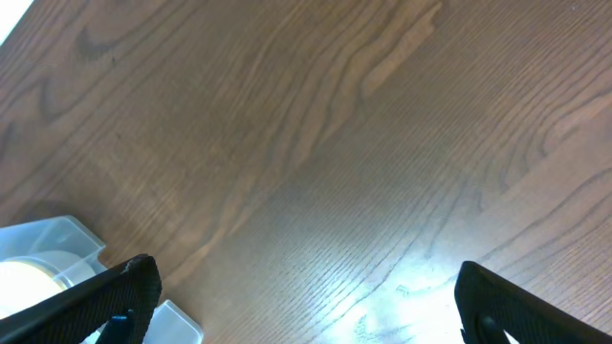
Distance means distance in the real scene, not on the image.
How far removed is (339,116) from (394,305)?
229mm

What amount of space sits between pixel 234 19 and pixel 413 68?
199mm

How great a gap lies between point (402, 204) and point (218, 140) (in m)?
0.219

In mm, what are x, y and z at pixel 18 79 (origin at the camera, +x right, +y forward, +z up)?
(-337, 365, 108)

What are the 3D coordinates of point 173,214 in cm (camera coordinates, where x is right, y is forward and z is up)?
(-15.5, 37.0, -5.2)

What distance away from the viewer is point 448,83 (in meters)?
0.325

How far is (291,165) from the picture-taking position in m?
0.350

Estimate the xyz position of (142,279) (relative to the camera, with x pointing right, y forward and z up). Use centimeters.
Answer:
(-4.5, 8.7, -3.1)

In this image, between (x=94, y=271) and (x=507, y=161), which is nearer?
(x=507, y=161)

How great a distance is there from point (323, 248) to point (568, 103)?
0.300 metres

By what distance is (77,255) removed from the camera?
0.366 m

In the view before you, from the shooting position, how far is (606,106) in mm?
315

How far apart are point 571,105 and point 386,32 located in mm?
205

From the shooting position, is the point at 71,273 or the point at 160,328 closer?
the point at 71,273

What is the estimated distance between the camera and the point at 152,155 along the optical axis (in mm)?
363

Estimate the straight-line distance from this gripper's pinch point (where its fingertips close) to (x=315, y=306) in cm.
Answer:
30.4

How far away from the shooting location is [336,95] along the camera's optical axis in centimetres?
33.6

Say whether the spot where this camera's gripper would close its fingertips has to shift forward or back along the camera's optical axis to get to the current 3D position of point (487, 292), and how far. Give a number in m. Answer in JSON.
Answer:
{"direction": "back", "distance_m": 0.017}

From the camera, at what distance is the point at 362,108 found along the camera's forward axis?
1.100 ft

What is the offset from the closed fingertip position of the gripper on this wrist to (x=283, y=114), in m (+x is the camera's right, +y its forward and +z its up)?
(-0.022, 0.249, 0.097)

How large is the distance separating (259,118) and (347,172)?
0.376 ft

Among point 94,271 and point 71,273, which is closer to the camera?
point 71,273

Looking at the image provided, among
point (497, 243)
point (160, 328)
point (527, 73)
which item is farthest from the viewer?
point (160, 328)

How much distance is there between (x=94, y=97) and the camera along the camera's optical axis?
14.16 inches

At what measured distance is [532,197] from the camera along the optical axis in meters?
0.333

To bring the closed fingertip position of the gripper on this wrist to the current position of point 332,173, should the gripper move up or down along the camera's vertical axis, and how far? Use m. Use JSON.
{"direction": "up", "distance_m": 0.032}

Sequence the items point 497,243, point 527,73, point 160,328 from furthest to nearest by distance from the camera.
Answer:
point 160,328, point 497,243, point 527,73
